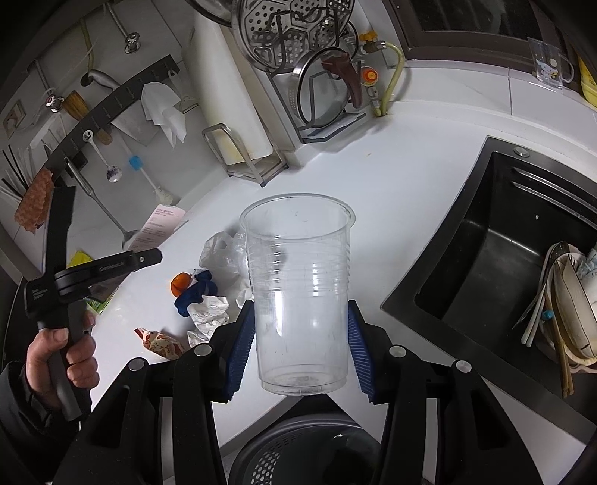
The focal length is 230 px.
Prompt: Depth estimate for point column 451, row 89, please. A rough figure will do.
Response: 0.33 m

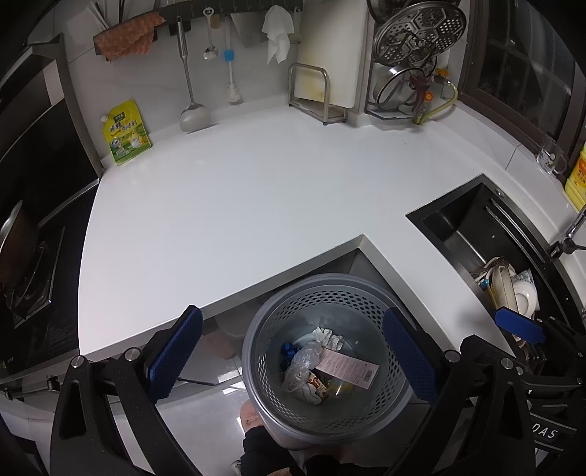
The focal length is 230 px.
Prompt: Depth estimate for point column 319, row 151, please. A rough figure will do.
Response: 0.47 m

